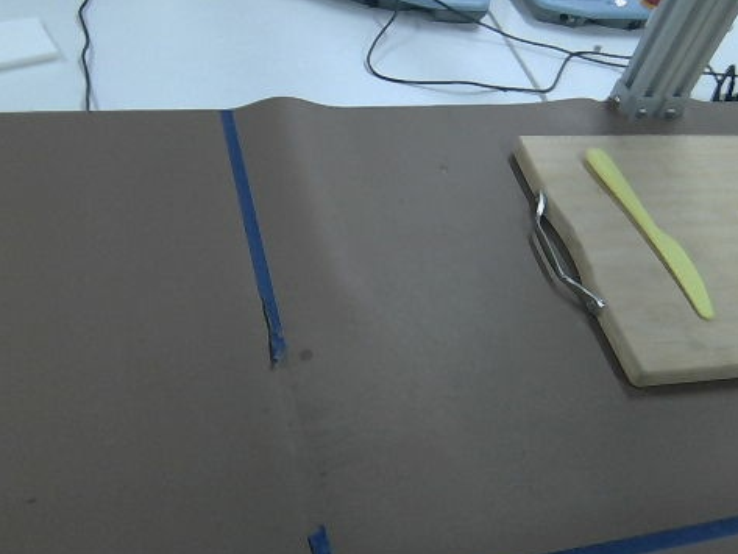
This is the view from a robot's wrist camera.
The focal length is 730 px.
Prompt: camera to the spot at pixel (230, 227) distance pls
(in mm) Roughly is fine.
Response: 516 mm

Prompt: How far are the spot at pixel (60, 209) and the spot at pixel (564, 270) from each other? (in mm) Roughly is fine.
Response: 363 mm

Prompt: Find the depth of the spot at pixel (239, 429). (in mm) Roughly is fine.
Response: 414 mm

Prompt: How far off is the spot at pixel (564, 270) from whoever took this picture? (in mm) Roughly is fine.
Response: 542 mm

